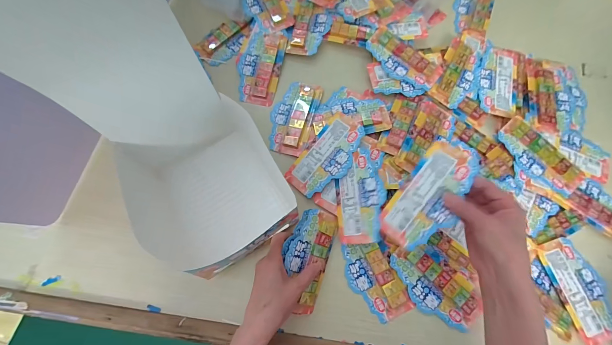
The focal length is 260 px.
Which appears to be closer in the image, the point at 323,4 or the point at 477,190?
the point at 477,190

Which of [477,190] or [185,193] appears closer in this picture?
[477,190]

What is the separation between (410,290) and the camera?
0.390 metres

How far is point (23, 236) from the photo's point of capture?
37.4 cm

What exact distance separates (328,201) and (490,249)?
22.0 cm

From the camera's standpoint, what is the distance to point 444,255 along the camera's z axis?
15.77 inches

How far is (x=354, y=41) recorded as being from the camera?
0.497 m

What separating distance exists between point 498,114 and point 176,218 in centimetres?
58.7

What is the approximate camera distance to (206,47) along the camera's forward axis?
495mm

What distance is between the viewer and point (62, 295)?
1.236ft

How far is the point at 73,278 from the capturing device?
388mm

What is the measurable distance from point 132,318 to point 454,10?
2.636 ft

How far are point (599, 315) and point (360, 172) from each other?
0.410 metres

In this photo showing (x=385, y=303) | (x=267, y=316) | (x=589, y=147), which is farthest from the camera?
(x=589, y=147)

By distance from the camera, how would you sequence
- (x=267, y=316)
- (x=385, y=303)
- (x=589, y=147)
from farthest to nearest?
1. (x=589, y=147)
2. (x=385, y=303)
3. (x=267, y=316)

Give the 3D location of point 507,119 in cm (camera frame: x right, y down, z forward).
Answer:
(36.8, -9.7, 46.9)

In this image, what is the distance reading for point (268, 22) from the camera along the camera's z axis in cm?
49.7

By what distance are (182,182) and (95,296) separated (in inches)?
8.25

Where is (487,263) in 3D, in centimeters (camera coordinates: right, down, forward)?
(20.4, 10.2, 28.9)

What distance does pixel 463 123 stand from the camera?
1.551 feet

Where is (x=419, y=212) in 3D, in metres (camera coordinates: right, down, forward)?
(0.154, 0.054, 0.348)

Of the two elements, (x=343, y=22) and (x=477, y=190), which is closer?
(x=477, y=190)

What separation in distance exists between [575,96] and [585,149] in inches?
4.12
